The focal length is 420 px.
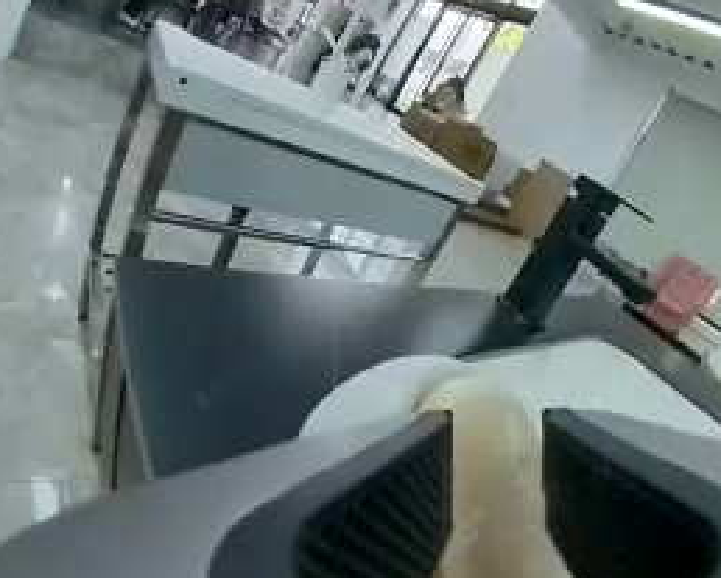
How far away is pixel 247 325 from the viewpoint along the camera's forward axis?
0.870ft

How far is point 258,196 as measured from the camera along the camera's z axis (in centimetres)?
70.4

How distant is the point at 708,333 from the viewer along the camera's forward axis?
11.150ft

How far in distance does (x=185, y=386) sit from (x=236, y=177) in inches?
20.30

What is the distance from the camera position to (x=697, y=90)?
3.184 m

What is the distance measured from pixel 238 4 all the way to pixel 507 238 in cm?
441.6

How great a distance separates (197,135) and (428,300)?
41.6cm

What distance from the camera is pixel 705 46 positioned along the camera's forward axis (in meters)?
2.733

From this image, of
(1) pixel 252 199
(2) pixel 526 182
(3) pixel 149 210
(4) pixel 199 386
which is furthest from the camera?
(2) pixel 526 182

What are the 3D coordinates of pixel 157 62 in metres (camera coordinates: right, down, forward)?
(-0.330, -0.330, 0.597)

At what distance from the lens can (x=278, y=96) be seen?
0.654 m

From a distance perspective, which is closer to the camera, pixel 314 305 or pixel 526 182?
pixel 314 305

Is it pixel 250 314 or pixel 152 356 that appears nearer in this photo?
pixel 152 356

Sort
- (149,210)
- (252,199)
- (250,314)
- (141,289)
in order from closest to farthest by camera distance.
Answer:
(141,289) < (250,314) < (149,210) < (252,199)

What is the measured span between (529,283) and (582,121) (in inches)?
193.74

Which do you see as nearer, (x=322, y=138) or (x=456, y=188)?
(x=322, y=138)

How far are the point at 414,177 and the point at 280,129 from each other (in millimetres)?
305

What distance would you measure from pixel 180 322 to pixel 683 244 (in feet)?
15.983

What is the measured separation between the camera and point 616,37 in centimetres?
378.5

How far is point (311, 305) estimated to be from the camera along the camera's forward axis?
0.315 m

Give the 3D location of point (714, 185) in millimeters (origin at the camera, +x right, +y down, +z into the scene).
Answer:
(3646, -981, 3301)

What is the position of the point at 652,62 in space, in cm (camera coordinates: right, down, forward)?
(318.8, -251.3, 350.7)

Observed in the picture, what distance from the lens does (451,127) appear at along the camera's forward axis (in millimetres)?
4723
